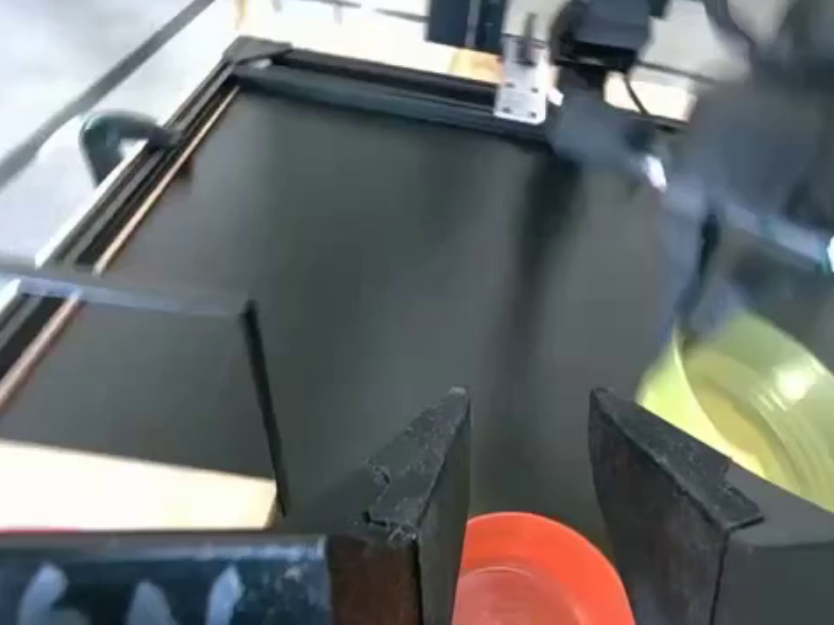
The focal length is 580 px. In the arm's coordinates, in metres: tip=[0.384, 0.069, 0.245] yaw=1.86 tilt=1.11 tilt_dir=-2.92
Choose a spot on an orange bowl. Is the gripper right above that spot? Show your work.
Orange bowl: pixel (539, 579)
Spot straight below the gripper: below the picture
Error right in the picture ≈ 0.055 m
Error up in the picture ≈ 0.051 m
Picture right, in the arm's axes = (cos(yaw), sin(yaw)) = (cos(1.86), sin(1.86)) = (-0.285, 0.958)
Picture up, in the arm's axes = (-sin(yaw), cos(yaw)) = (-0.958, -0.285)
Move = error right × picture right + error up × picture up = 0.055 × (-0.285, 0.958) + 0.051 × (-0.958, -0.285) = (-0.065, 0.038) m
Target = tip + move = (0.384, 0.069) + (-0.065, 0.038) = (0.319, 0.107) m
Length of the move = √((-0.065)² + 0.038²) = 0.075 m
Lined up (within 0.02 m)? 0.075 ≥ 0.02, so no
